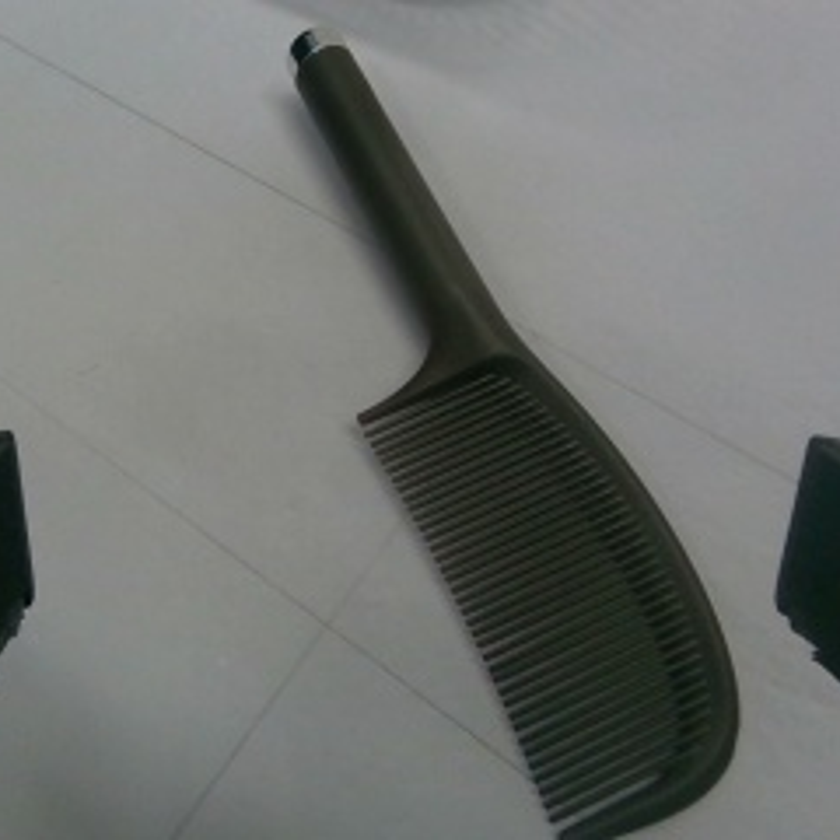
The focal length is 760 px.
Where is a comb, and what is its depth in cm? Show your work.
Pixel: (544, 526)
Edge pixels: (387, 472), (560, 388)
Span in the image = sqrt((560 - 387)**2 + (472 - 388)**2) = 192 px
Real span ~ 4.7 cm
Distance from the camera = focal length * real span / span in the image = 760 * 4.7 / 192 = 18.6 cm
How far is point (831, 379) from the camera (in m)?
0.192
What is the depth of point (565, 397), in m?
0.188
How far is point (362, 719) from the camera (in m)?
0.172
